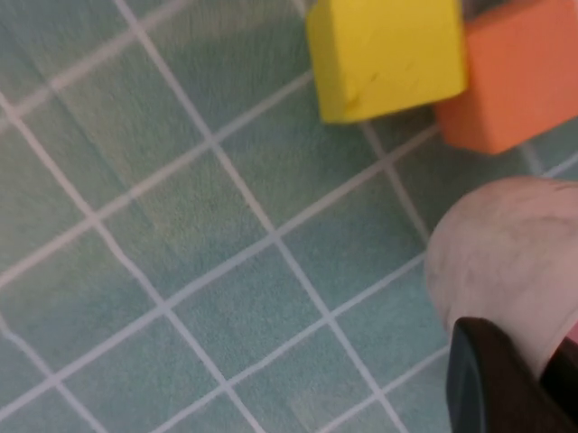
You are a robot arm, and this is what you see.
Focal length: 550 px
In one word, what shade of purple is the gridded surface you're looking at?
Teal
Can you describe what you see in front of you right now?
I'm looking at a blue-green surface with a grid of pale lines, like tiles. A yellow block and an orange block sit near the top right, and below them is a pale pinkish, rounded object. A dark part, probably my gripper, reaches in at the bottom right.
depth from camera for the point at column 506, row 262
about 0.14 metres
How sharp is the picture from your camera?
It is rather soft and slightly blurry, especially toward the edges.
